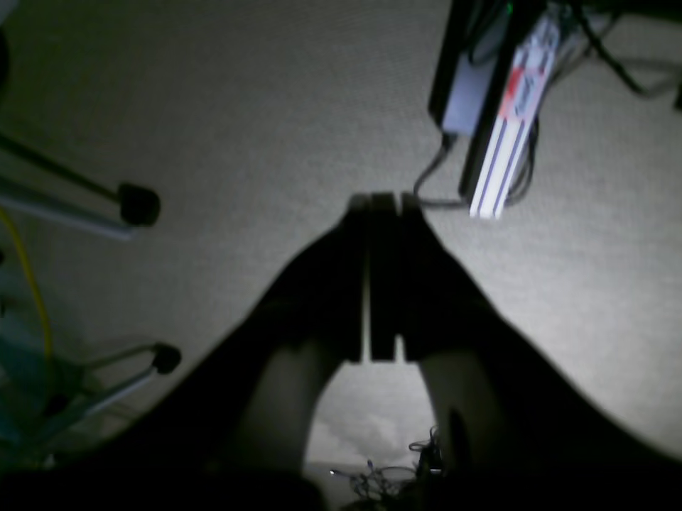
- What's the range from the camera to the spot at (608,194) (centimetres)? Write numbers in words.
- Seventy-two centimetres
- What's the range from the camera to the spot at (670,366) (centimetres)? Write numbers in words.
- Ninety-nine centimetres
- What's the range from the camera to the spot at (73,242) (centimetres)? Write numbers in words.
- Ninety-four centimetres
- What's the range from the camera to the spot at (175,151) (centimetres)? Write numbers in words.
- Seventy-nine centimetres
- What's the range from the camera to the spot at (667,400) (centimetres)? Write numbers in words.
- One hundred seven centimetres
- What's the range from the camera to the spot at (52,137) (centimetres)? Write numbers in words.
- Eighty-one centimetres
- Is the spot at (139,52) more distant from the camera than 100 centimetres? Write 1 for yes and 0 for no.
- 0
